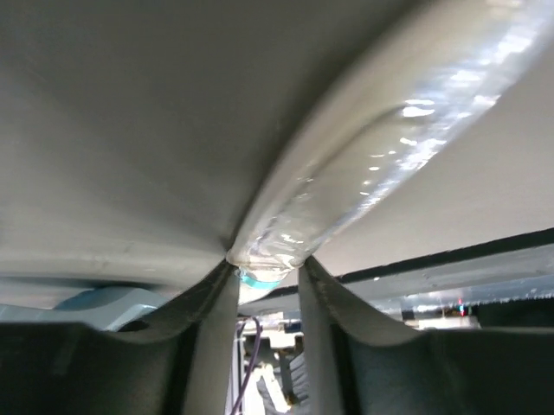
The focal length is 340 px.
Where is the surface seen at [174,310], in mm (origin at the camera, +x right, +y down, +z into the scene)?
(-25, 25, 83)

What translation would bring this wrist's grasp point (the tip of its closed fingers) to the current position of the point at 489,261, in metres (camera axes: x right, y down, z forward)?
(0.137, 0.012, 0.061)

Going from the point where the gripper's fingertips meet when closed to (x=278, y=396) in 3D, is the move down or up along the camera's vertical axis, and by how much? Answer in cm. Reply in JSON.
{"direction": "down", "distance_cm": 81.4}

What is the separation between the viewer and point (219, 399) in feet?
0.308

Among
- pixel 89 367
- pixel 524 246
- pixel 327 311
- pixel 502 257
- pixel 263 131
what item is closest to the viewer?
pixel 89 367

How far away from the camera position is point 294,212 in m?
0.095

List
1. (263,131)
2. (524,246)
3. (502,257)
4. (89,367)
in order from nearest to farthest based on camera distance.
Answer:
(89,367) < (263,131) < (524,246) < (502,257)

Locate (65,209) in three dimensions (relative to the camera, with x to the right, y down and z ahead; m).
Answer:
(-0.054, 0.000, 0.085)

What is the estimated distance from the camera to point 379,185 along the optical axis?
0.083 metres

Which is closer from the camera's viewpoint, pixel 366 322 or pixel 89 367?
pixel 89 367

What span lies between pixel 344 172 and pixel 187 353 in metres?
0.049

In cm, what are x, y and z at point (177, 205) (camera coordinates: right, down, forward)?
(-2.6, -0.1, 8.8)

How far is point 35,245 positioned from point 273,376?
63.87 inches

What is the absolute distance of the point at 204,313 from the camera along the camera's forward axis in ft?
0.262

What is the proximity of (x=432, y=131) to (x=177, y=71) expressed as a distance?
0.047 m

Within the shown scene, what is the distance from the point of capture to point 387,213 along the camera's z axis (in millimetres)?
107

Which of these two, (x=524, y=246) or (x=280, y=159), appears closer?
(x=280, y=159)

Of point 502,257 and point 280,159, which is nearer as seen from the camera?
point 280,159

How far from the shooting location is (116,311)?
0.178 m

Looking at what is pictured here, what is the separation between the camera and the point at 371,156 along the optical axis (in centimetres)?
7.1

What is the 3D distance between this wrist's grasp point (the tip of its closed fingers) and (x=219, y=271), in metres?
0.039

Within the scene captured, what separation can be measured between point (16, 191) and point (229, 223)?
5.4 cm

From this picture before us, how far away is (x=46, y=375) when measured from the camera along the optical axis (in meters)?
0.030

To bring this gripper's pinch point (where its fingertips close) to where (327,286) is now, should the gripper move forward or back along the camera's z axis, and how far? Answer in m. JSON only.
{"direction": "back", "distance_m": 0.048}

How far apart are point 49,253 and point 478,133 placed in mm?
140

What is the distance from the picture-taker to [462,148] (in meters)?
0.071

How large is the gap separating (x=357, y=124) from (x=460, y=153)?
1.14 inches
